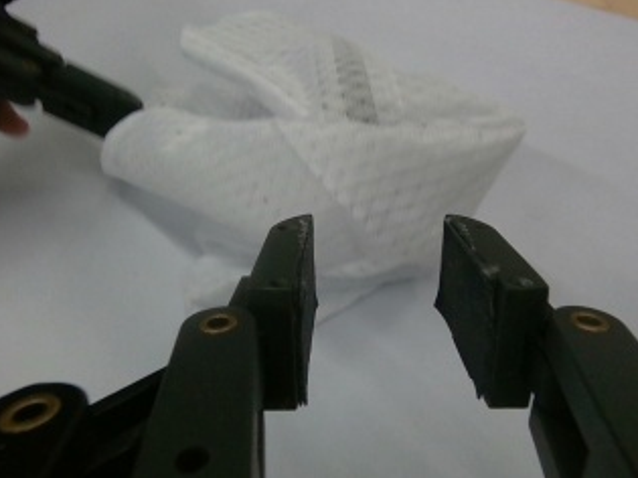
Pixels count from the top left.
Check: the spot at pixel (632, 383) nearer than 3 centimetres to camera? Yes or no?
No
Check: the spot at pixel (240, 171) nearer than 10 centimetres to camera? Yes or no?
No
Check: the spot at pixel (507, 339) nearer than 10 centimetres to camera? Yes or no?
Yes
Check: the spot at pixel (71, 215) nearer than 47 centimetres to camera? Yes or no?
Yes
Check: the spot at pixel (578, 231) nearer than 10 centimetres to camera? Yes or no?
No
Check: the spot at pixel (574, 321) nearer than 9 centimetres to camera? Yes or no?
Yes
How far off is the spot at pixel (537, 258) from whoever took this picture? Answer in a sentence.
The spot at pixel (537, 258) appears at a camera distance of 18.7 centimetres.
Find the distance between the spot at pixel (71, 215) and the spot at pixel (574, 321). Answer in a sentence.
The estimated distance from the spot at pixel (574, 321) to the spot at pixel (71, 215) is 27.4 centimetres.
